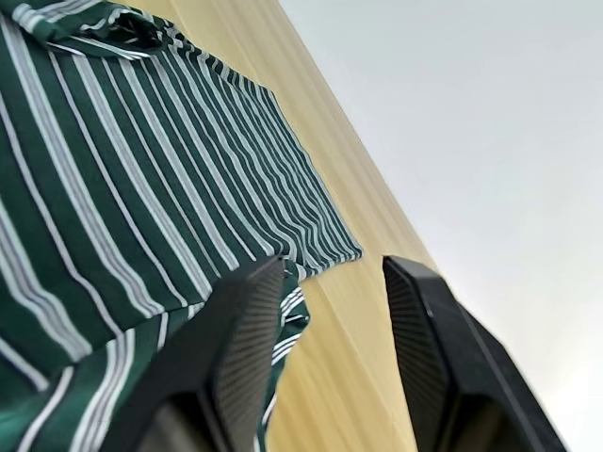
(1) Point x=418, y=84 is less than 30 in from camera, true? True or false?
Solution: True.
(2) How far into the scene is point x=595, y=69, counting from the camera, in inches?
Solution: About 17.6 in.
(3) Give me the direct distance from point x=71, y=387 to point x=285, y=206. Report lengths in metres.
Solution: About 0.241 m.
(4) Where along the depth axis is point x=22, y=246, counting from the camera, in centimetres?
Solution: About 13.9 cm.
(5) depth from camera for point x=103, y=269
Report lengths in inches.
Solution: About 6.3 in.
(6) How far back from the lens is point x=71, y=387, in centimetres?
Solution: About 12.6 cm.
